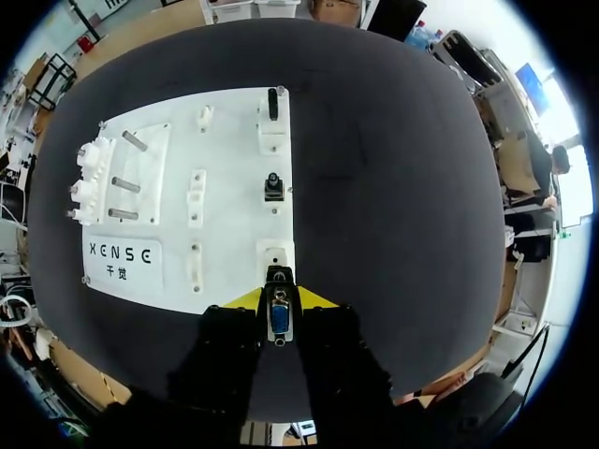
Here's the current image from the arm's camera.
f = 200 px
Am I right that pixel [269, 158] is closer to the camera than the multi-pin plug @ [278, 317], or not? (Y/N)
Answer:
N
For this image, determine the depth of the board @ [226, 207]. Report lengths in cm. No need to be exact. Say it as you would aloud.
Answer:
Eighteen centimetres
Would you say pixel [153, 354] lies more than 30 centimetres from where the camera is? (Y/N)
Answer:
N
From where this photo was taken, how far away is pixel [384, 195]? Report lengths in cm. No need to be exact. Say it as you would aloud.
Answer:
Twenty-one centimetres
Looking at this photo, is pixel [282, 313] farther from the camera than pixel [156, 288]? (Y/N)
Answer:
N
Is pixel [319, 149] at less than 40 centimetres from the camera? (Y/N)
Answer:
Y
